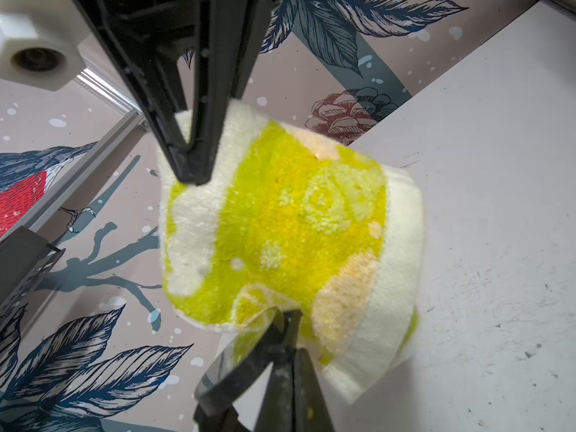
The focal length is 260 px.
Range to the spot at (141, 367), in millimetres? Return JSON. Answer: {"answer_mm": 522}
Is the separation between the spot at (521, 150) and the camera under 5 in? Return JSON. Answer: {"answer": false}
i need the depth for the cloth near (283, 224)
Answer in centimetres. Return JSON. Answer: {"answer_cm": 10.5}
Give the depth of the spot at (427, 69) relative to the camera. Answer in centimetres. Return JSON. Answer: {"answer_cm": 51.2}
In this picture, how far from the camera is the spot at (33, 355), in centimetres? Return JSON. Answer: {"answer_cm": 43.9}
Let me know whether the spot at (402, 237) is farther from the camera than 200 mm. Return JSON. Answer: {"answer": false}
